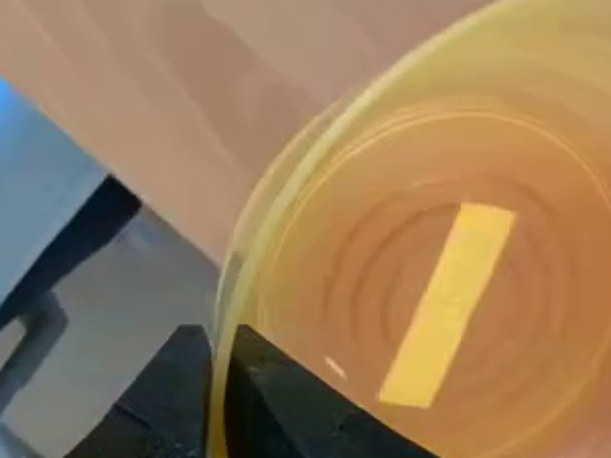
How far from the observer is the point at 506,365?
0.513 ft

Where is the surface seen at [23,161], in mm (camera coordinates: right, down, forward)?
(-283, -70, 631)

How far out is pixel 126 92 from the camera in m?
0.212

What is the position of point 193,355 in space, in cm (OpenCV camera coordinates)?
(-1.6, 1.8, 9.1)

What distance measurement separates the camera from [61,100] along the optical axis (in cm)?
21.8

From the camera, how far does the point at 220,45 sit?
0.200 m

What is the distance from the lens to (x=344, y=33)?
0.192 metres

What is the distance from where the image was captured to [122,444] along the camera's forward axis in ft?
0.211

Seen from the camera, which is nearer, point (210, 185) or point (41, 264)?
point (210, 185)

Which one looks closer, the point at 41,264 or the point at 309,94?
the point at 309,94

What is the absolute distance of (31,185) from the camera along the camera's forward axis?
0.647m

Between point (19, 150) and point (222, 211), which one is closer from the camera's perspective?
point (222, 211)

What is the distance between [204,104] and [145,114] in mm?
21

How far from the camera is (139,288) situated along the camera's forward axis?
123.3 centimetres

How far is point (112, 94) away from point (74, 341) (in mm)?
1212

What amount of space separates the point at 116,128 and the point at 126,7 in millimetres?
41

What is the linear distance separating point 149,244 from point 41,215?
1.643 feet
